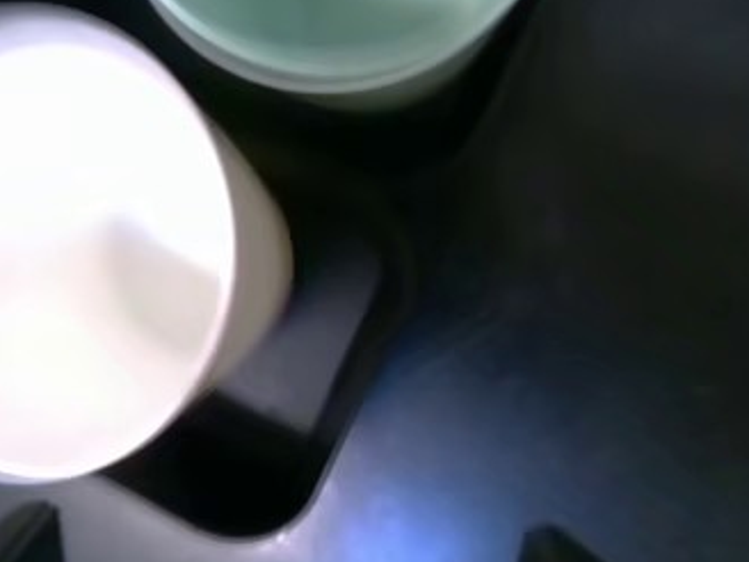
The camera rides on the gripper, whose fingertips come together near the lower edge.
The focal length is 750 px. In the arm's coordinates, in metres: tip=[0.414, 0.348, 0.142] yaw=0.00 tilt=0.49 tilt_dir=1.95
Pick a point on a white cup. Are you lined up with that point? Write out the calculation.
White cup: pixel (7, 355)
Going straight down, the gripper lands at: (370, 401)
Gap right in the image ≈ -0.062 m
Gap up in the image ≈ 0.019 m
Image right, in the arm's axes = (cos(yaw), sin(yaw)) = (cos(0.00), sin(0.00)) = (1.000, 0.000)
Image up, in the arm's axes = (-sin(yaw), cos(yaw)) = (0.000, 1.000)
Move = gap right × image right + gap up × image up = -0.062 × (1.000, 0.000) + 0.019 × (0.000, 1.000) = (-0.062, 0.019) m
Target = tip + move = (0.414, 0.348) + (-0.062, 0.019) = (0.352, 0.367) m
Length of the move = √((-0.062)² + 0.019²) = 0.065 m
Lined up (within 0.02 m)? 0.065 ≥ 0.02, so no
